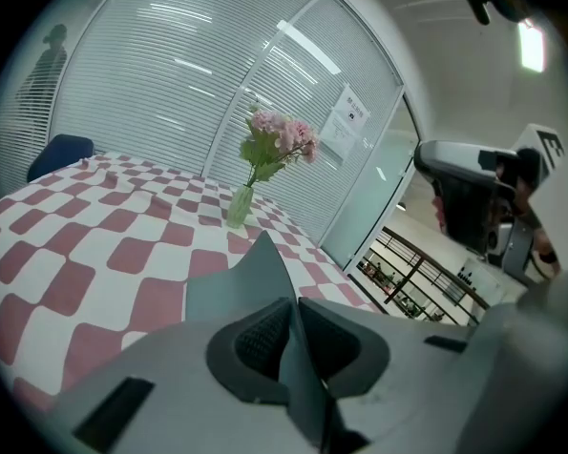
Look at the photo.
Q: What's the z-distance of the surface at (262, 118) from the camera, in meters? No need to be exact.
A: around 0.24 meters
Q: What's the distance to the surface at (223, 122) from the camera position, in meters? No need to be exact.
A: around 0.59 meters
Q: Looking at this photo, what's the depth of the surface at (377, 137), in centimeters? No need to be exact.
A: around 101 centimeters
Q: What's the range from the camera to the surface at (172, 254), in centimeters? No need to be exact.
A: around 22 centimeters
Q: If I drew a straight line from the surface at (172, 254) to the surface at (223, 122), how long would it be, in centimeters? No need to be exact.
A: around 68 centimeters
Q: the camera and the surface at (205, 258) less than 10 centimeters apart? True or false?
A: false
